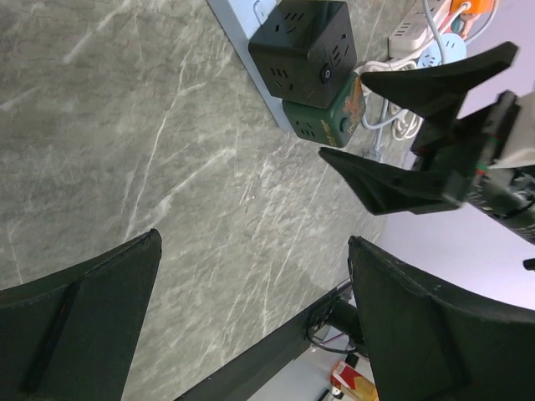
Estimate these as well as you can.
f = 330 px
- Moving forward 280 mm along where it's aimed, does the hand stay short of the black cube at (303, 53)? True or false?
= False.
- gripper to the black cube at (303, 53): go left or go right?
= right
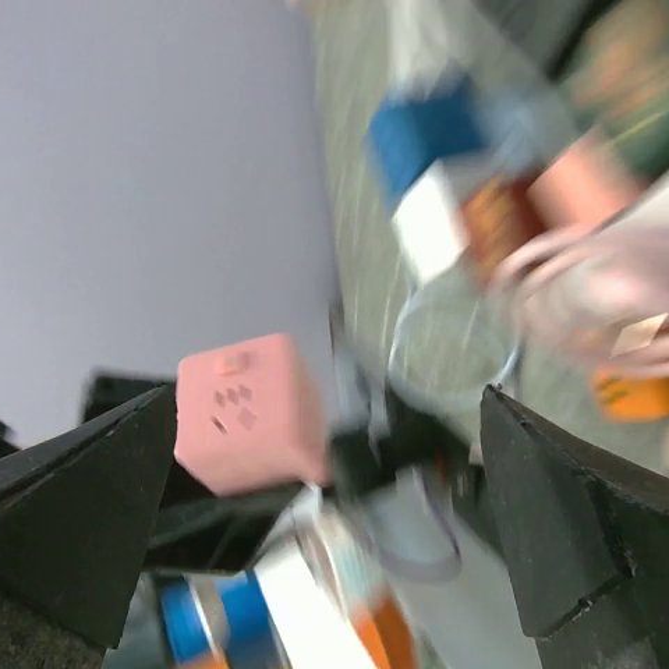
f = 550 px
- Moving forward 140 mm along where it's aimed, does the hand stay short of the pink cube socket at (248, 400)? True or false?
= False.
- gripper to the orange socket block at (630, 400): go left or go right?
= right
